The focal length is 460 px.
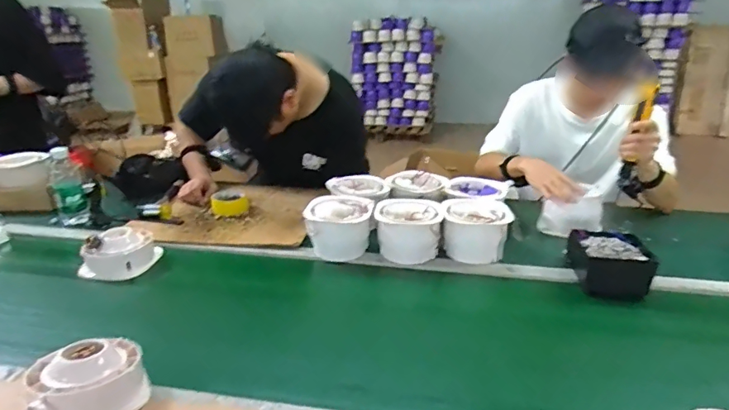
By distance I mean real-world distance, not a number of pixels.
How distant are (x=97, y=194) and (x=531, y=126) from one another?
1.207 m

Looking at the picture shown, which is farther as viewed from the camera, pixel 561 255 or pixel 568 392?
pixel 561 255

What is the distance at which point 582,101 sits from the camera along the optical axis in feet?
4.129

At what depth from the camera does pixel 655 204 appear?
1178mm

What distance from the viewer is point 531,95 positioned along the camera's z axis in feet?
4.390

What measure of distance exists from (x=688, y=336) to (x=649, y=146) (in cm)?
43.3

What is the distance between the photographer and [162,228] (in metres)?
1.093

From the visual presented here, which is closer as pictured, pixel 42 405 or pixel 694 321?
pixel 42 405

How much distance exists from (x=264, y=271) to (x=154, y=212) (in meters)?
0.376

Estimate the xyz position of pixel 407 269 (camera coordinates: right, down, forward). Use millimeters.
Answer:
(88, 132, 955)

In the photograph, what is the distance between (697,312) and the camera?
0.837 meters

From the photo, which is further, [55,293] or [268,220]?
[268,220]

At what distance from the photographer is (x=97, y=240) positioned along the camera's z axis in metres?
0.908

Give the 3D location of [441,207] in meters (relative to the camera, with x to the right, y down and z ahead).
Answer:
(0.167, 0.004, 1.006)

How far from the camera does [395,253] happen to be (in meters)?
0.974

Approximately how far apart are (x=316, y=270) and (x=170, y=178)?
63.8cm

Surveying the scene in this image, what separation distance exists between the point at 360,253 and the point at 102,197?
2.469ft

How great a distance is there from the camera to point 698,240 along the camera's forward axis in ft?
3.795

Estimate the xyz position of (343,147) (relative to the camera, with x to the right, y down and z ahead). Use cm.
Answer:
(-6.2, -16.9, 136.8)

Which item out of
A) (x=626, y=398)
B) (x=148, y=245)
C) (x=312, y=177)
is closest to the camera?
(x=626, y=398)

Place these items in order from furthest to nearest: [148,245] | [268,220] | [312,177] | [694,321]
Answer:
[312,177] > [268,220] > [148,245] > [694,321]

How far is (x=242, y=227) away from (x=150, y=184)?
403mm

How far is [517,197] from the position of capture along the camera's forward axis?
4.660ft
